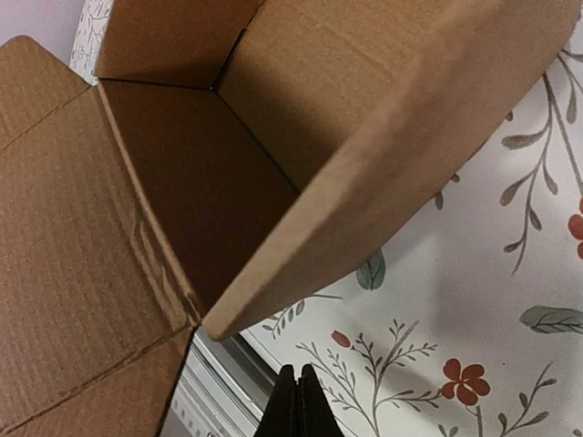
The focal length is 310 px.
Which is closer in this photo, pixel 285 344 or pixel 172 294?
pixel 172 294

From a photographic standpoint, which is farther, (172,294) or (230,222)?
(230,222)

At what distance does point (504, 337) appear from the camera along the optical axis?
2.89 inches

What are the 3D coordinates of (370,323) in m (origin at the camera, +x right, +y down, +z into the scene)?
(0.027, 0.038, 0.103)

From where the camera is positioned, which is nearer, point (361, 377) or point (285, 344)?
point (361, 377)

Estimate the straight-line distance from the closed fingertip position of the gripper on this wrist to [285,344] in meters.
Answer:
0.039

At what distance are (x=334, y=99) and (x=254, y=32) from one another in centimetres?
5.4

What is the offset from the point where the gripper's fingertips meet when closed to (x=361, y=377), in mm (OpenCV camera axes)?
(25, 10, 15)

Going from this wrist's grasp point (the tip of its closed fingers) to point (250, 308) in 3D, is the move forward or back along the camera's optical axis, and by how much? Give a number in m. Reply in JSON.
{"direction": "back", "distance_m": 0.040}

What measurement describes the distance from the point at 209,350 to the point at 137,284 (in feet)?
0.432

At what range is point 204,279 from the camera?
0.068 m

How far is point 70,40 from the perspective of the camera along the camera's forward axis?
409 mm

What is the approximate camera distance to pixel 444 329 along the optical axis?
0.282 ft

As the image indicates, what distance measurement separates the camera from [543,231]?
65 millimetres

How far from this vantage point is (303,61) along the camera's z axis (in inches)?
4.18

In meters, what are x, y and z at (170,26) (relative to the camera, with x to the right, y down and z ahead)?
(-0.047, -0.073, 0.098)

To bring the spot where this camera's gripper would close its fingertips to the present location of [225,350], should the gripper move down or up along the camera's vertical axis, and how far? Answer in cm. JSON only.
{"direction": "down", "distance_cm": 2.5}

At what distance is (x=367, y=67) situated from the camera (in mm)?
91

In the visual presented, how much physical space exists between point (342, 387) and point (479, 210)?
62 millimetres

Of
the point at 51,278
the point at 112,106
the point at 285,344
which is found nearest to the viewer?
the point at 51,278

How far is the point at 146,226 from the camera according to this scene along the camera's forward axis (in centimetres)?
7.2

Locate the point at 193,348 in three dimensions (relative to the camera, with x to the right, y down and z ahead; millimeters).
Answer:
(-66, 87, 187)

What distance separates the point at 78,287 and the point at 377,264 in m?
0.089

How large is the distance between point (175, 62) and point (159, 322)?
0.340ft

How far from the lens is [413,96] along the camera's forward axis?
33 millimetres

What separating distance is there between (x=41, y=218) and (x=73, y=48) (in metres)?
0.513

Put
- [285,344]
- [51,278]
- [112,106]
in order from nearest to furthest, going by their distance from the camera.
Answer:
[51,278] → [112,106] → [285,344]
